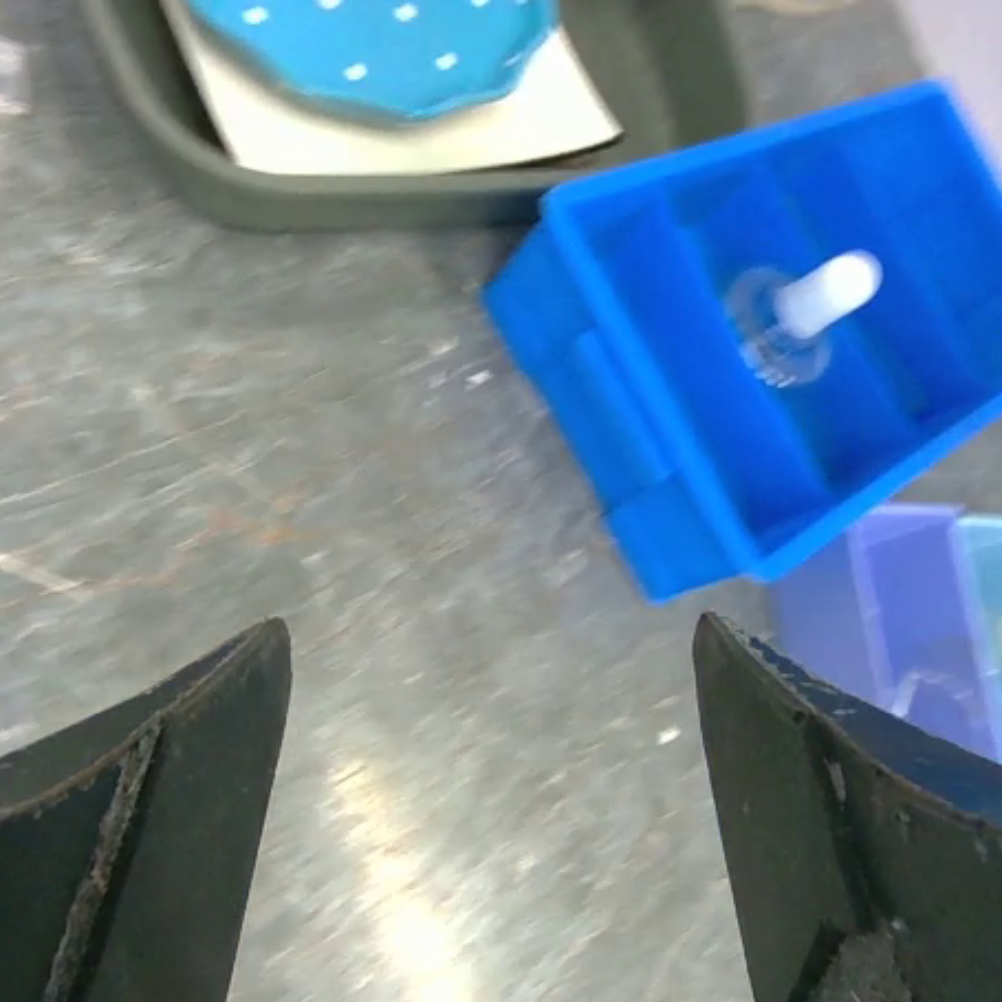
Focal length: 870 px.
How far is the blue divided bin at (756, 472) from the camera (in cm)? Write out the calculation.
Actual size ≈ 19.5 cm
Edge pixels: (688, 150), (883, 498)
Apparent size = √((883 − 688)² + (498 − 150)²) = 399 px
Distance from the camera = focal length × actual size ÷ apparent size = 870 × 19.5 ÷ 399 = 42.5 cm
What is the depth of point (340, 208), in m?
0.388
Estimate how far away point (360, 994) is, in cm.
34.1
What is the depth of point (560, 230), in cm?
37.5
